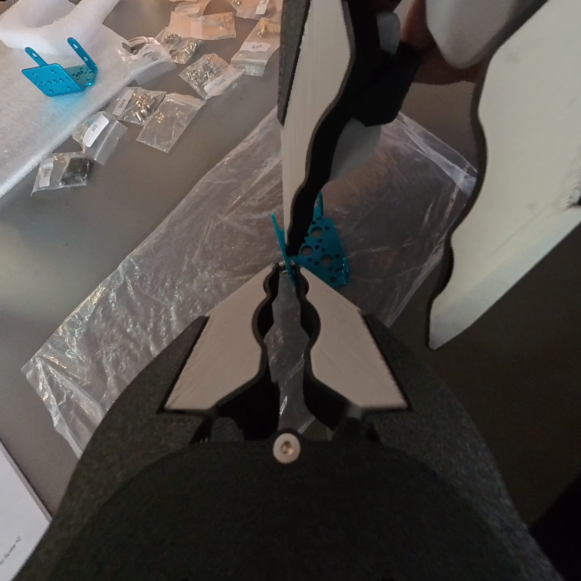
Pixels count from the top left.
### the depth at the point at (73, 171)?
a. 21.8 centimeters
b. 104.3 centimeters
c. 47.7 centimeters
a.

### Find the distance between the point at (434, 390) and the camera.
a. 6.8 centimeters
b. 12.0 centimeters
a.

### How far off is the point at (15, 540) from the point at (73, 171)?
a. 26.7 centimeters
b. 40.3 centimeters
a.

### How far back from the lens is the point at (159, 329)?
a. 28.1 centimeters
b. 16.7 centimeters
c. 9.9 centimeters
b.

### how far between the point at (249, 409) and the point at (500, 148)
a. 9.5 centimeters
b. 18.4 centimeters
a.

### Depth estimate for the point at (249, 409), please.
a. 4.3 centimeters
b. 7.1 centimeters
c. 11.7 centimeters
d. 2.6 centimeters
b.

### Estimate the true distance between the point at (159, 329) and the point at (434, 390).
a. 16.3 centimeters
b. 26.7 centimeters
a.

